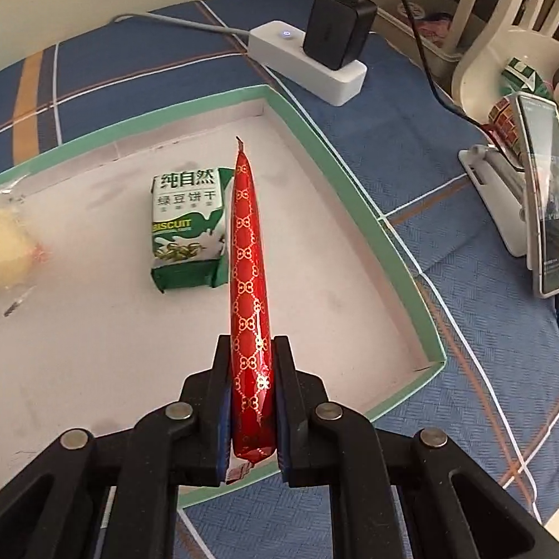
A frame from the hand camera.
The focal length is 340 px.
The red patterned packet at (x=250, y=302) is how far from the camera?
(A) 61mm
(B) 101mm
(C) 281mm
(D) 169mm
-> B
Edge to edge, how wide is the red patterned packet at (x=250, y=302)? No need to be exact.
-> 11mm
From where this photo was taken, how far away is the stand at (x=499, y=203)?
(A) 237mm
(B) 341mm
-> A
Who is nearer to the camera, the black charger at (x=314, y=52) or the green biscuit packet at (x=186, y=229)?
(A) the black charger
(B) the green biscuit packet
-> B
